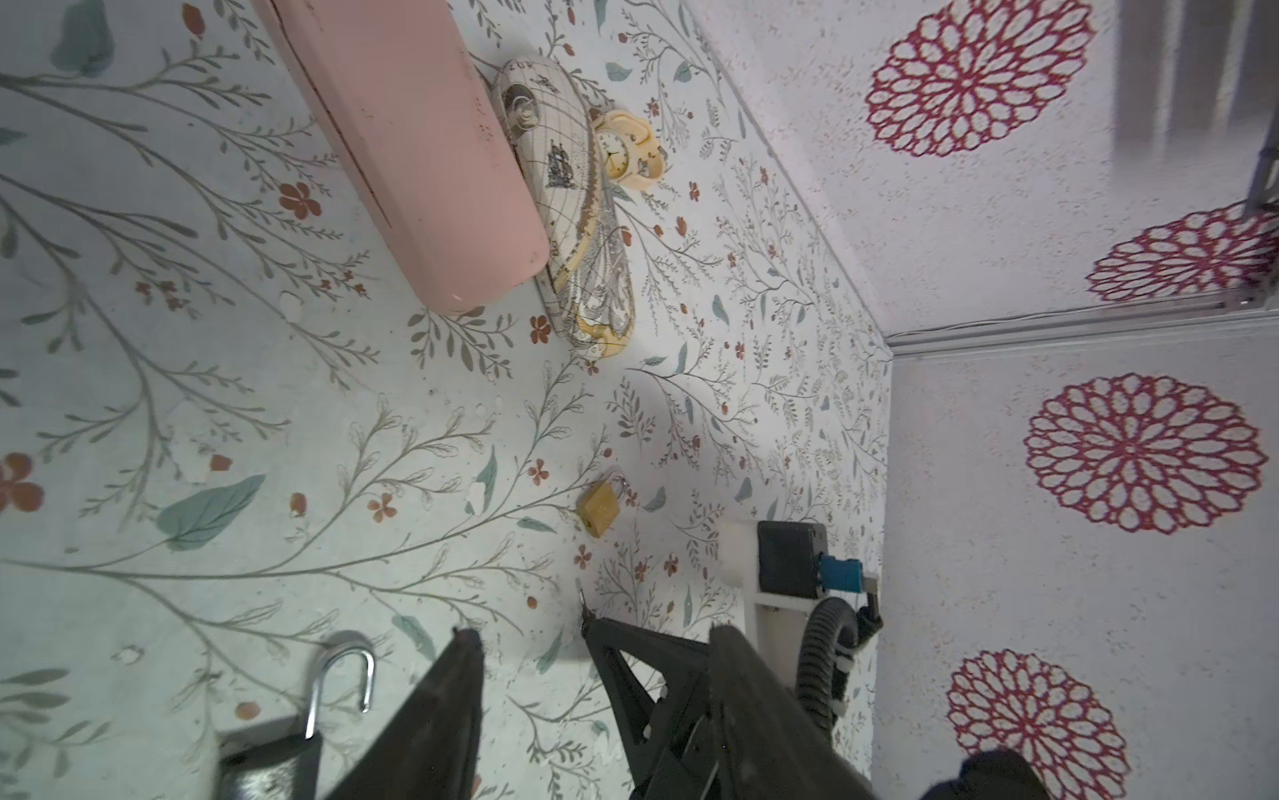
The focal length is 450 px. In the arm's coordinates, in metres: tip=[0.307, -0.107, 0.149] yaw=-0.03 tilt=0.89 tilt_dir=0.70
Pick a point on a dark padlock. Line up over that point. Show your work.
Dark padlock: at (273, 771)
Where the gripper would land: (371, 538)
Offset right in the picture ~ -0.034 m
Offset up in the picture ~ -0.072 m
Picture right, in the arm's axes = (cos(yaw), sin(yaw)) = (cos(-0.03), sin(-0.03)) = (1.000, -0.030)
Picture up, in the arm's axes = (-sin(yaw), cos(yaw)) = (0.030, 1.000)
Move = offset right * picture right + offset up * picture up = -0.034 * (1.000, -0.030) + (-0.072) * (0.030, 1.000) = (-0.036, -0.071) m
Target = tip + move = (0.307, -0.107) + (-0.036, -0.071) = (0.271, -0.178) m
Distance to move = sqrt((-0.036)**2 + (-0.071)**2) = 0.080 m
Lined up to begin with (within 0.02 m)? 0.080 >= 0.02, so no
